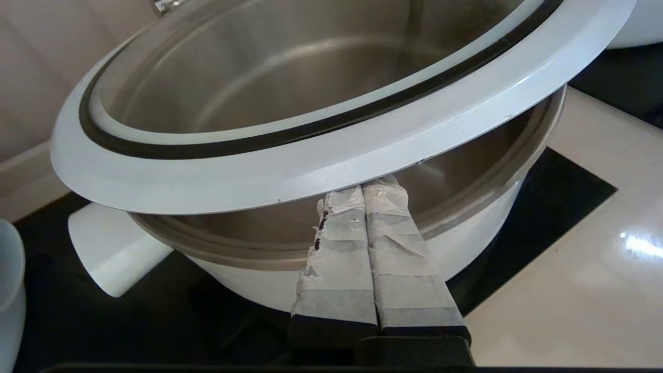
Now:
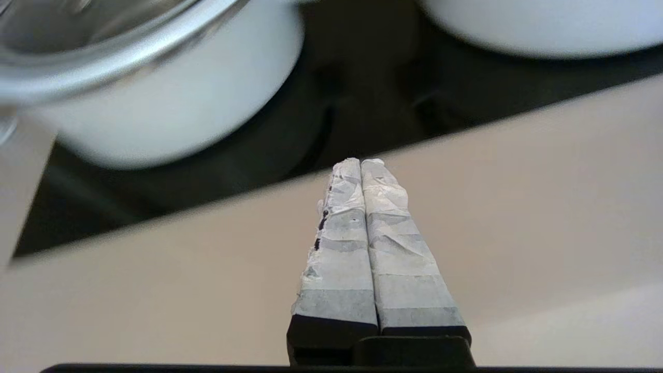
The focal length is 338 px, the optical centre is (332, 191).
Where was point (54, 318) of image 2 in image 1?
out of view
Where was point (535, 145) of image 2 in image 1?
out of view
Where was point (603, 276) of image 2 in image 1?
out of view
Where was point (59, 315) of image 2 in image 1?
out of view
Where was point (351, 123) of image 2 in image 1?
out of view
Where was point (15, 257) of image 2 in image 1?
out of view
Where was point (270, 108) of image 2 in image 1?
out of view
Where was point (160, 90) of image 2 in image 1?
out of view
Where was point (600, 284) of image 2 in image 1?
out of view
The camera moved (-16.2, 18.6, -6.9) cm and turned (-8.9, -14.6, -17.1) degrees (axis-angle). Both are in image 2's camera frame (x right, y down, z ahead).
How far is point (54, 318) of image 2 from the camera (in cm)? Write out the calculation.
In image 1: out of view, so can't triangulate
Estimated depth ≈ 29.9 cm
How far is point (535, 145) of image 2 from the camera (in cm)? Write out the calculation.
In image 1: out of view, so can't triangulate
Estimated depth ≈ 29.2 cm
